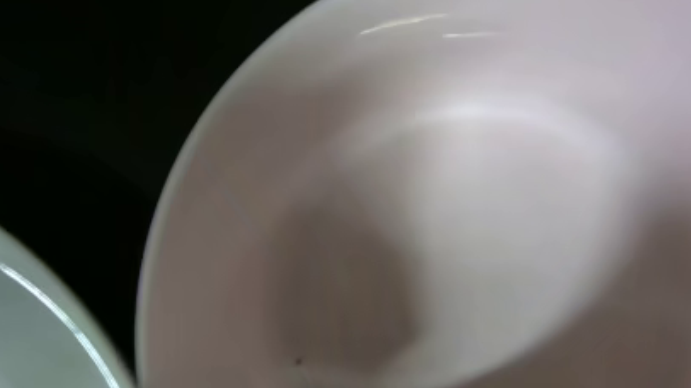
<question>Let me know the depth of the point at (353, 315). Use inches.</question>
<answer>5</answer>
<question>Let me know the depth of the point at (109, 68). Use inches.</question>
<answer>5</answer>
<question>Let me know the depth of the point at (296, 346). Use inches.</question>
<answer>5</answer>
